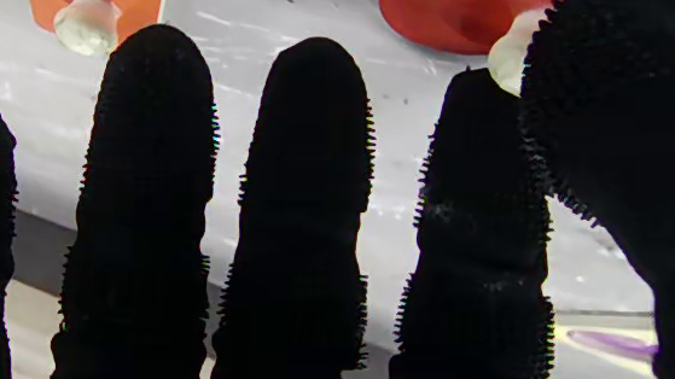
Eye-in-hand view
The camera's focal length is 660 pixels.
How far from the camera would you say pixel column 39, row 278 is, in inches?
20.8 in

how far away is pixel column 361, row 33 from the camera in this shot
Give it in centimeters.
12.4 cm

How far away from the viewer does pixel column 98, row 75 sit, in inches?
7.1 in

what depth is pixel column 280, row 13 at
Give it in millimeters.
124 mm

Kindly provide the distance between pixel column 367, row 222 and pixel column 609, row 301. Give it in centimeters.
9.1 cm

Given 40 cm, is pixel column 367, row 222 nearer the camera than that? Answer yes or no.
Yes

